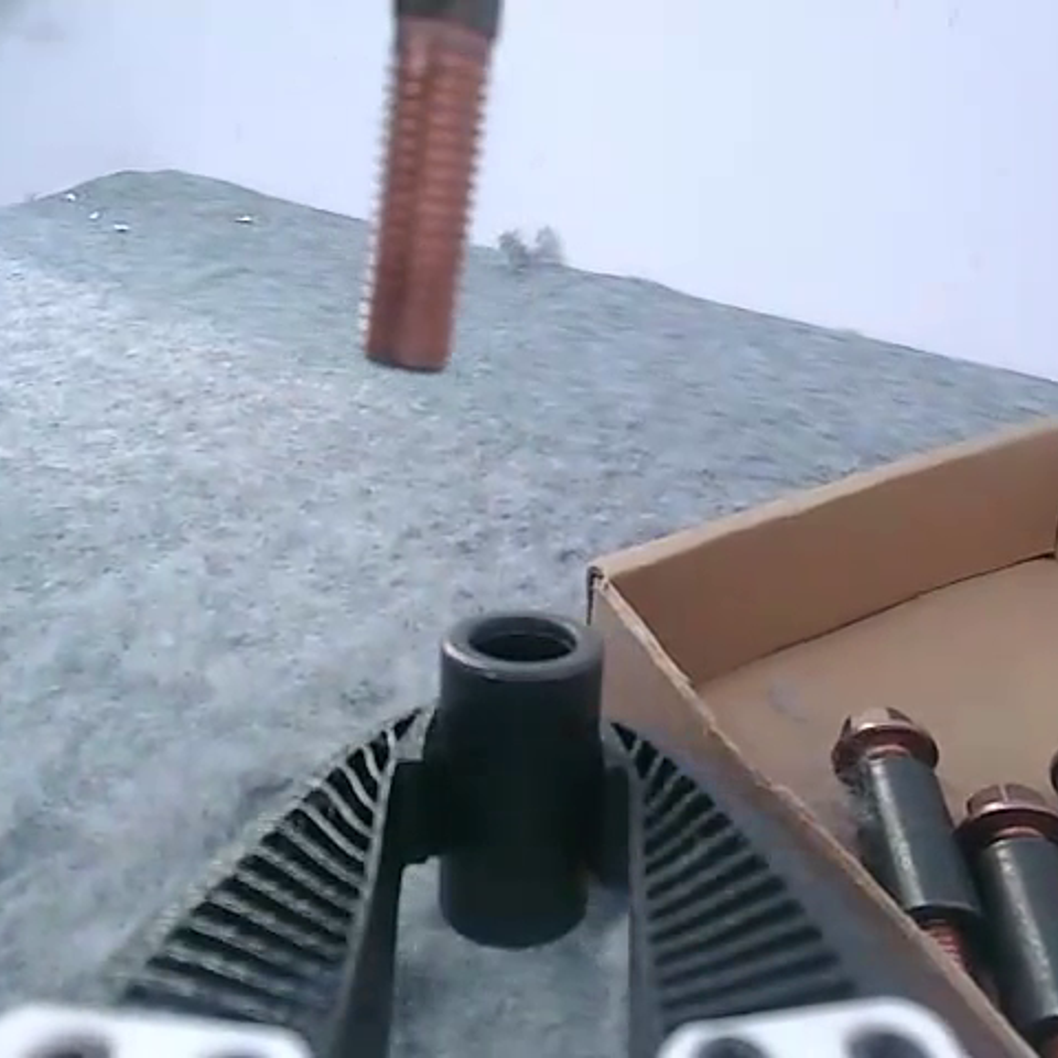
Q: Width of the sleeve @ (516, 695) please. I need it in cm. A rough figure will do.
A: 2 cm
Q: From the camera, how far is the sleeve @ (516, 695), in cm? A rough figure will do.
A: 12 cm
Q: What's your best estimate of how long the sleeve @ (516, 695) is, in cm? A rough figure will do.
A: 4 cm
